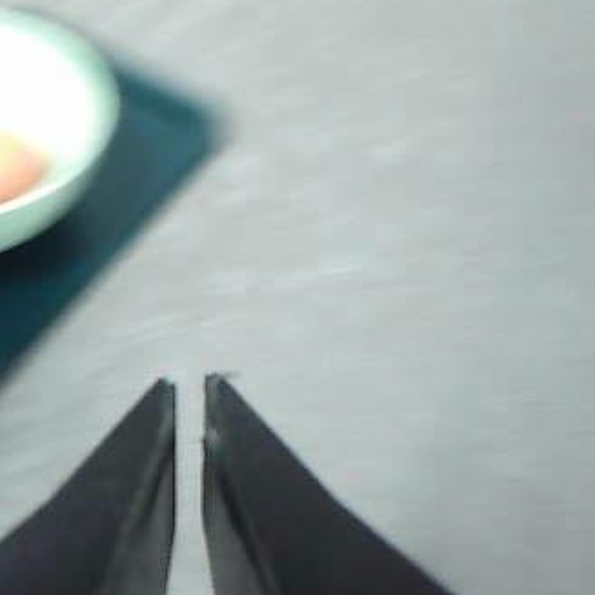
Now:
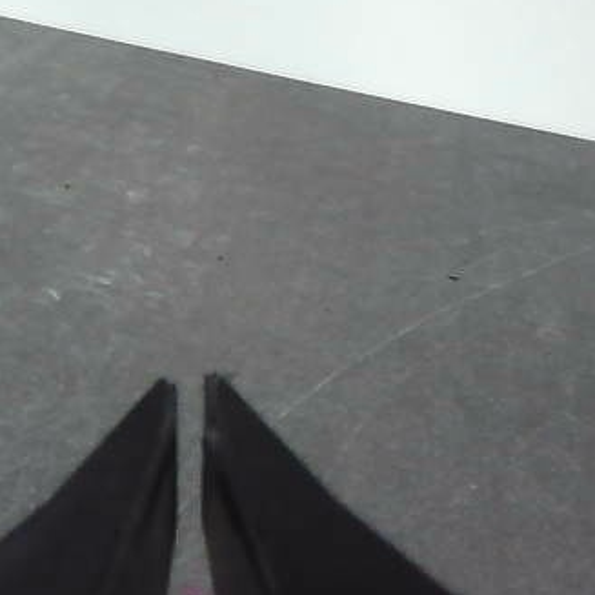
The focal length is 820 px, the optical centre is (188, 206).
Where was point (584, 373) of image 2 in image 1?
out of view
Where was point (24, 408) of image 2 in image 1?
hidden
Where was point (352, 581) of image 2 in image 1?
on the gripper
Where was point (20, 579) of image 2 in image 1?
on the gripper
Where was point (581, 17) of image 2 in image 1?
out of view
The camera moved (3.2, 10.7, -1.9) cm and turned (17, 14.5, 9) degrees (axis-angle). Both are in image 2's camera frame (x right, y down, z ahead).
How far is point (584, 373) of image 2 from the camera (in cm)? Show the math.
Same point in image 1: out of view, so can't triangulate
Depth: about 39.3 cm
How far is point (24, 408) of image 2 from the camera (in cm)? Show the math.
Same point in image 1: hidden, so can't triangulate
Depth: about 31.7 cm
